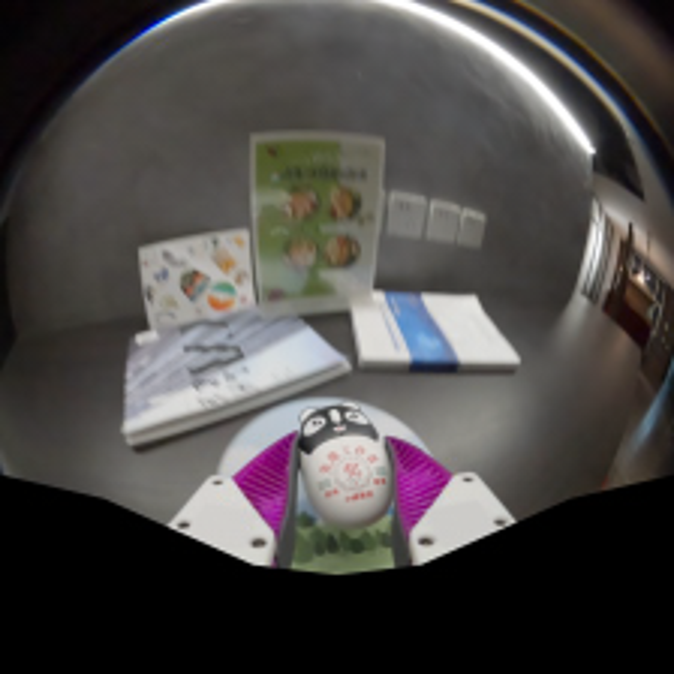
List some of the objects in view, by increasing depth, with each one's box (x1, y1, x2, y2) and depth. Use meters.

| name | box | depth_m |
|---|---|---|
| gray book | [120, 310, 352, 445] | 0.295 |
| green sign | [253, 132, 385, 313] | 0.379 |
| white illustrated card | [138, 229, 256, 331] | 0.425 |
| white and blue book | [352, 292, 521, 373] | 0.432 |
| white wall socket | [388, 193, 427, 238] | 0.505 |
| white wall socket | [427, 199, 460, 244] | 0.540 |
| white wall socket | [457, 208, 487, 250] | 0.562 |

